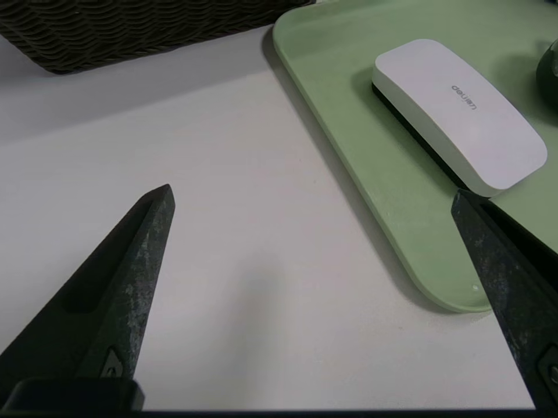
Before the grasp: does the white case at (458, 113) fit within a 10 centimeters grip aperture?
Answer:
Yes
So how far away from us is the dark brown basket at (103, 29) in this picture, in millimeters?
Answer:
Somewhere near 249 millimeters.
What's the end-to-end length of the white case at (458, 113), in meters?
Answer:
About 0.128 meters, I think.
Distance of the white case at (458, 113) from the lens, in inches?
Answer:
Depth: 9.6 inches.
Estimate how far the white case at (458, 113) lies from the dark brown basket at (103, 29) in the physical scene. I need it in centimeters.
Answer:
Just about 24.2 centimeters.
